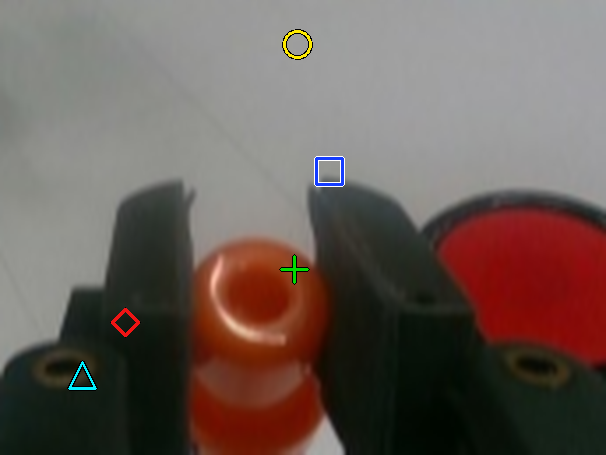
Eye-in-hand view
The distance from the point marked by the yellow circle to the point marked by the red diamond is 265 millimeters.
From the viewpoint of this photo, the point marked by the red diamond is 74 millimeters away.
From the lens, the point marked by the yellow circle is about 324 millimeters away.
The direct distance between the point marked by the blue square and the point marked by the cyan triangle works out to 204 millimeters.
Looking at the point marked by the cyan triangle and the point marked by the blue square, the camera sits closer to the point marked by the cyan triangle.
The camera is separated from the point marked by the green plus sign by 96 millimeters.
